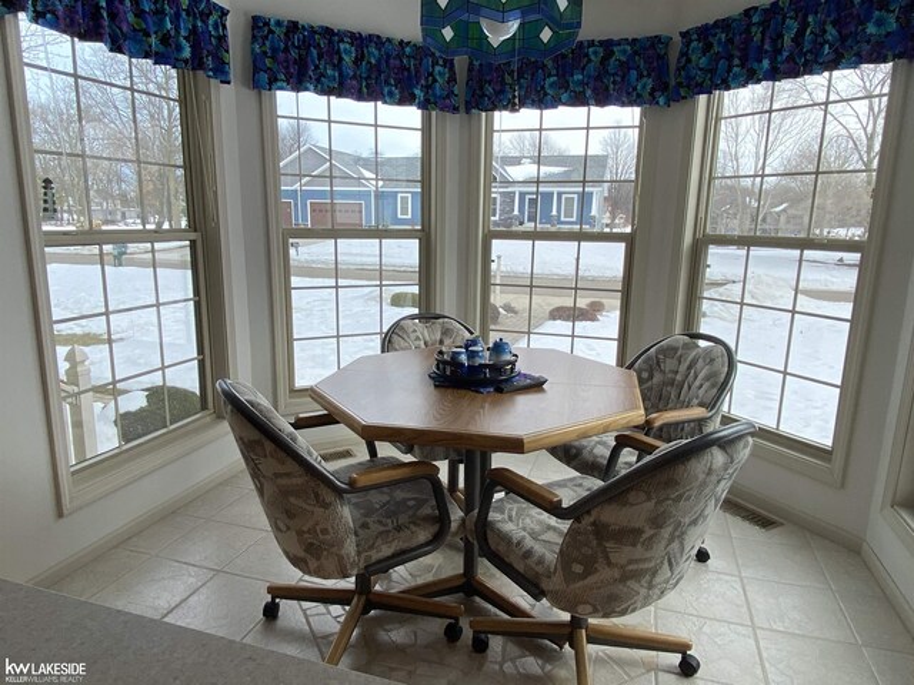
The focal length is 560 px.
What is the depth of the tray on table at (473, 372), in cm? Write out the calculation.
Edge pixels: (434, 365), (516, 374)
Real size ≈ 33.4 cm
Size in pixels = √((516 − 434)² + (374 − 365)²) = 82 px
Depth = focal length × real size ÷ size in pixels = 560 × 33.4 ÷ 82 = 228.1 cm
